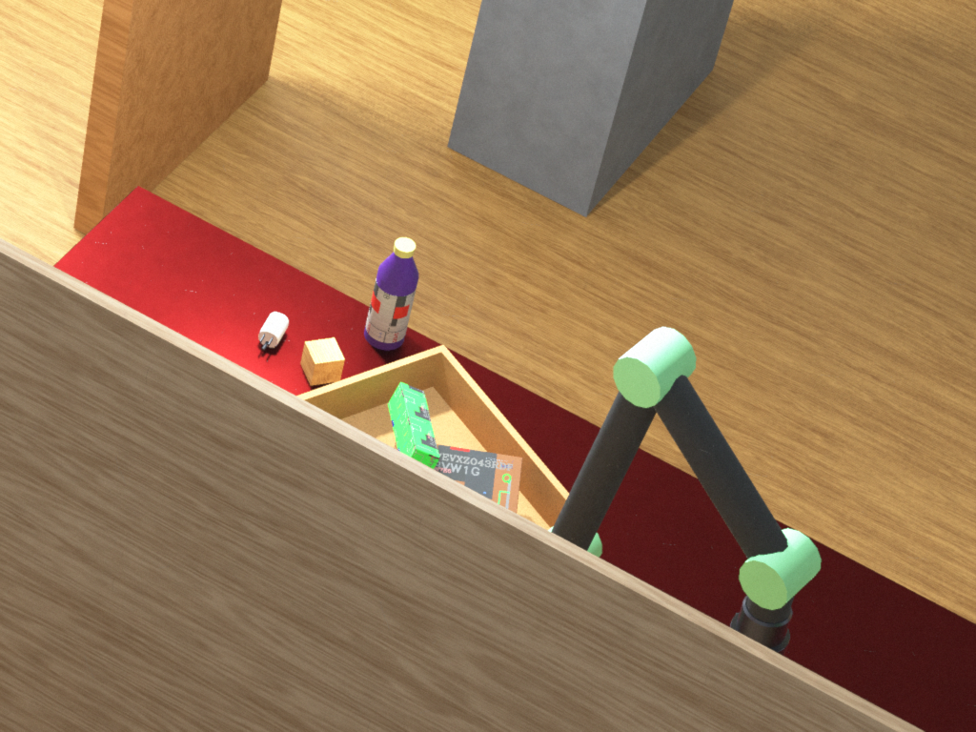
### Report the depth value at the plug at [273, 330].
4.76 m.

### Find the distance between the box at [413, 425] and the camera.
4.54 m.

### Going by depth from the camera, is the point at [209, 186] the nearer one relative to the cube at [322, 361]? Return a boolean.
False

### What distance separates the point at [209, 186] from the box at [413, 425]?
1.65 m.

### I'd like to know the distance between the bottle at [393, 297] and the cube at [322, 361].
0.14 m.

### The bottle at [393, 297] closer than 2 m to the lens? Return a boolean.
False

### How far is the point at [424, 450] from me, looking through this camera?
4.49 m.

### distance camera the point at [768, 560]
4.11 m.

